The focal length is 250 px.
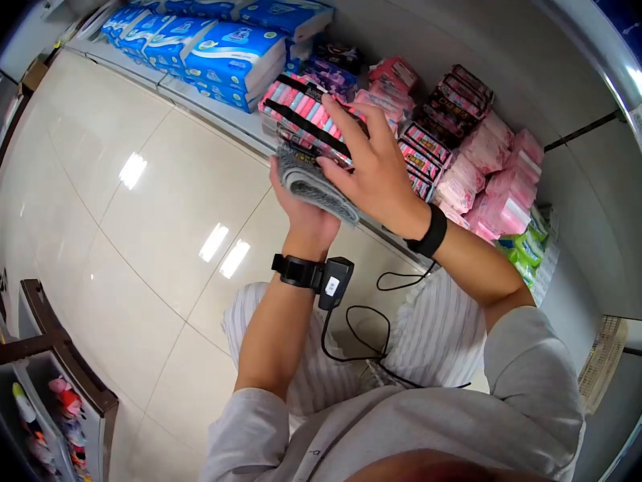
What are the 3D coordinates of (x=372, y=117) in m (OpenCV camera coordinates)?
(0.055, -0.133, 0.239)

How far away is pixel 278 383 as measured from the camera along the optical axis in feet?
1.002

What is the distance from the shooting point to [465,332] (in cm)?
35.8

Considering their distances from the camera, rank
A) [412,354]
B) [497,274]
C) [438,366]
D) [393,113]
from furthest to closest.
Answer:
[393,113]
[412,354]
[438,366]
[497,274]

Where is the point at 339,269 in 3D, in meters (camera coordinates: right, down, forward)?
(0.023, 0.036, 0.306)

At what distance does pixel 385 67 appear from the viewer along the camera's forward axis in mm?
532

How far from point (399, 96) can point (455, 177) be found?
0.264m

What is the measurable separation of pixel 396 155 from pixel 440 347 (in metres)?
0.344

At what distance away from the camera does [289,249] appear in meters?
0.319

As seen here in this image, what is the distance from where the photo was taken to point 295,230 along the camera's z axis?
12.41 inches

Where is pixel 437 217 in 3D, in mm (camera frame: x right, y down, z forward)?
(141, -29, 275)

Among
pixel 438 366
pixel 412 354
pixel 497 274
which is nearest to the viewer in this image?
pixel 497 274

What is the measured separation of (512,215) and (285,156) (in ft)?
1.507

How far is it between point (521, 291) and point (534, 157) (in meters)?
0.402

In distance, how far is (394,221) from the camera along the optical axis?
0.907 feet

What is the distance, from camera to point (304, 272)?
313mm

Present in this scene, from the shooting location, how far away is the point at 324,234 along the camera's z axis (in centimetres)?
32.3

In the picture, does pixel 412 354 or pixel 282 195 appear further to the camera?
pixel 412 354

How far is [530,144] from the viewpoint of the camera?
0.421 m

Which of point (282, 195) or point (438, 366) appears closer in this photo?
point (282, 195)

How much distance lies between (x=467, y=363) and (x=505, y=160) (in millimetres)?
464

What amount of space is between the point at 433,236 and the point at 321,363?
11.25 inches

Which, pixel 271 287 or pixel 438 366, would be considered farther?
pixel 438 366
